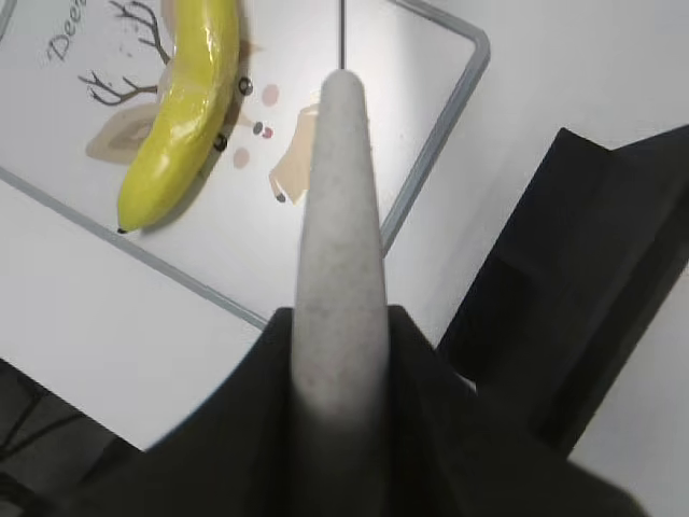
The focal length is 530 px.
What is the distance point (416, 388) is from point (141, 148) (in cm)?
28.5

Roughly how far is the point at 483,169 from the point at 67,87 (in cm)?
28.1

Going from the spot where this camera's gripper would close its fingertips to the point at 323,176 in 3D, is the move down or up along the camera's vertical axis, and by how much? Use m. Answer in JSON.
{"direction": "up", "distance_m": 0.039}

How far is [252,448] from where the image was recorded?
6.8 centimetres

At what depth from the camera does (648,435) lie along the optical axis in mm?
308

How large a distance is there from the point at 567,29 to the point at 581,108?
0.146ft

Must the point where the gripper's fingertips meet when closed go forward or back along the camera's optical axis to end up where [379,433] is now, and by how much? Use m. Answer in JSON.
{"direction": "back", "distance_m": 0.031}

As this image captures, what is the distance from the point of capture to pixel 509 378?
0.254 meters

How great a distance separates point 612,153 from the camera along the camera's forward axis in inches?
11.44

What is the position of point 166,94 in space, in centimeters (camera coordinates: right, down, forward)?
(-10.8, -8.6, 31.8)

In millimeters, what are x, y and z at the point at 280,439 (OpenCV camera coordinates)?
(-10, 31, 82)

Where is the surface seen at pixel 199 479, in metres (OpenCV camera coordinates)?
(-0.017, 0.028, 0.061)

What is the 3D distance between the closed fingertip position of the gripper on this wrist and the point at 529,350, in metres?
0.155

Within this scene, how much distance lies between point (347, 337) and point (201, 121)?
0.253m

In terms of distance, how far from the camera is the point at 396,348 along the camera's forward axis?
0.097m

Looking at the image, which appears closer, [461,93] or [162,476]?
[162,476]

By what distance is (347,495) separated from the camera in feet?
0.280

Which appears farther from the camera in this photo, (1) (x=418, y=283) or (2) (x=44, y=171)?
(2) (x=44, y=171)

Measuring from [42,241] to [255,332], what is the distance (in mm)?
167

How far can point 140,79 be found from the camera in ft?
1.142

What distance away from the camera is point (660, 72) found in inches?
11.51

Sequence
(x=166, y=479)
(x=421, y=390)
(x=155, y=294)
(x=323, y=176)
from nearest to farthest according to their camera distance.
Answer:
(x=166, y=479)
(x=421, y=390)
(x=323, y=176)
(x=155, y=294)

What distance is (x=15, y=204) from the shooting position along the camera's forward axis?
37.7cm

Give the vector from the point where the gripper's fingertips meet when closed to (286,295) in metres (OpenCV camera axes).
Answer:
(-0.038, 0.011, 0.220)

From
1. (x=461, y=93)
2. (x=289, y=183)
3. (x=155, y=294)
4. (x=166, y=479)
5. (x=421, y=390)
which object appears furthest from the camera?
(x=155, y=294)

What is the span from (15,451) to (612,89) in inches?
63.55

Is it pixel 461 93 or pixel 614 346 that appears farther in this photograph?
pixel 461 93
